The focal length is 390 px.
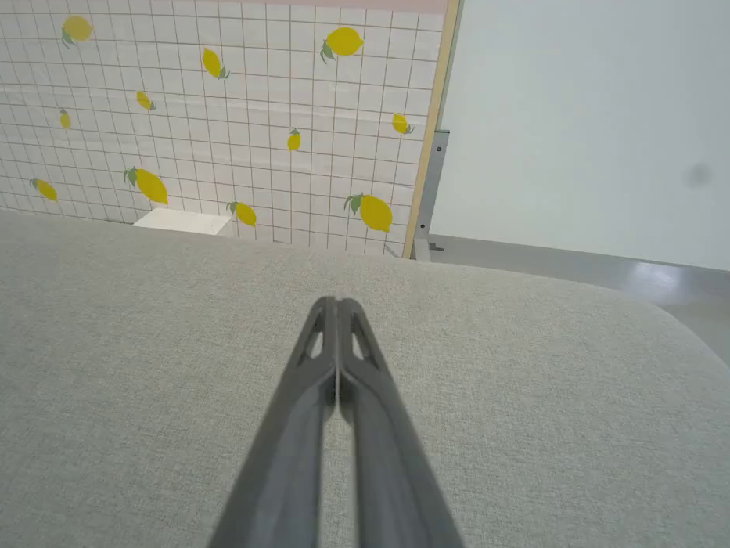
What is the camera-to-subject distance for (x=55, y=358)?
26.8cm

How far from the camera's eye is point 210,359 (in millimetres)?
288

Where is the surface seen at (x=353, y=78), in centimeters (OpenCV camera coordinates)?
(-2.3, -40.0, 79.0)

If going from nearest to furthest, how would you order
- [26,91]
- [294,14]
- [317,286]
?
[317,286] → [294,14] → [26,91]

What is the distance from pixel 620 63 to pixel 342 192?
67.1cm

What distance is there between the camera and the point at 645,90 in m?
0.918

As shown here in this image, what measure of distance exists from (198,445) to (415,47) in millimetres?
781

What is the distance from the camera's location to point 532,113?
96.0cm

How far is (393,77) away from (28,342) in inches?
29.61

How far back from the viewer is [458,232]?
114.6 centimetres

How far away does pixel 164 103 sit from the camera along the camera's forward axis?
2.752 ft

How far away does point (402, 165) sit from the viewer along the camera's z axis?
0.876 m

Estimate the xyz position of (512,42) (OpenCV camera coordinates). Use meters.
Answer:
(0.325, -0.512, 0.880)

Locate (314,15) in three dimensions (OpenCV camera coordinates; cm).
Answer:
(-9.7, -50.3, 73.5)

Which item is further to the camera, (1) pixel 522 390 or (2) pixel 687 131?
(2) pixel 687 131

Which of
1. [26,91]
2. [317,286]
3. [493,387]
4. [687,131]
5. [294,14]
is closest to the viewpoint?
[493,387]

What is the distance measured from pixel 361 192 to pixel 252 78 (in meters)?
0.345

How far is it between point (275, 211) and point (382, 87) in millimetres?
385

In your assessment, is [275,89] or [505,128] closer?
[275,89]

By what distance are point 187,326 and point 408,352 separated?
0.187 meters

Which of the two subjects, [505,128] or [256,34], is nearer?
[256,34]

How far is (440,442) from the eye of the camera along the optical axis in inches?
10.19

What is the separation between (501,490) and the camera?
0.240m
